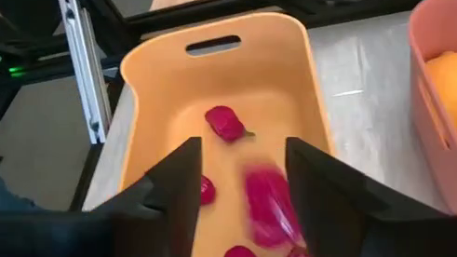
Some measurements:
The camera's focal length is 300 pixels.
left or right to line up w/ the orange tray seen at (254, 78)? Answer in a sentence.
Relative to the end effector, the orange tray seen at (254, 78) falls on the right.

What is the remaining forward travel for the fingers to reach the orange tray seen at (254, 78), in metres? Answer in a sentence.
Counting only the direction the gripper points, the orange tray seen at (254, 78) is ahead of the jaw tips by 0.153 metres.

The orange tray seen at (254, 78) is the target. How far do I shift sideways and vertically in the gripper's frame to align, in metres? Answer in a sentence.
The sideways and vertical offset from the gripper's axis to the orange tray seen at (254, 78) is 0.022 metres to the right and 0.022 metres down.

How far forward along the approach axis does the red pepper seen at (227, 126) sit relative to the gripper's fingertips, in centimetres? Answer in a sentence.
Projected onto the approach axis, the distance from the fingertips to the red pepper seen at (227, 126) comes to 12.7 centimetres.

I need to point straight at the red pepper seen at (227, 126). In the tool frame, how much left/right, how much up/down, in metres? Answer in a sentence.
The in-plane displacement from the gripper axis to the red pepper seen at (227, 126) amounts to 0.002 metres to the left and 0.055 metres down.

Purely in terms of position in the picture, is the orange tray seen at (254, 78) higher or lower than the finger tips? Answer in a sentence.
The orange tray seen at (254, 78) is higher in the picture.

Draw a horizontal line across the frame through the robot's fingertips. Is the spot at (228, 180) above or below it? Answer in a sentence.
The spot at (228, 180) appears below the robot's fingertips in the frame.

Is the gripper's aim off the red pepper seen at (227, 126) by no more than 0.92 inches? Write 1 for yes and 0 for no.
0

